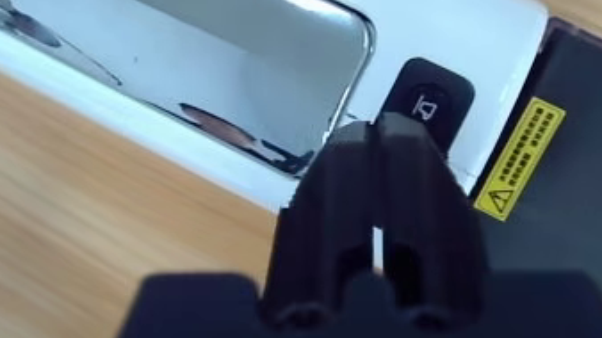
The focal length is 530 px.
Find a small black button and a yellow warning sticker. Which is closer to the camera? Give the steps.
Small black button: at (430, 93), depth ≈ 13.7 cm
Yellow warning sticker: at (540, 120), depth ≈ 18.4 cm
Depths: 13.7 < 18.4
Closer: small black button
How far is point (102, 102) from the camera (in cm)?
16.4
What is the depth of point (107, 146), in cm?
41.0
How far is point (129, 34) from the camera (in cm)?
14.9
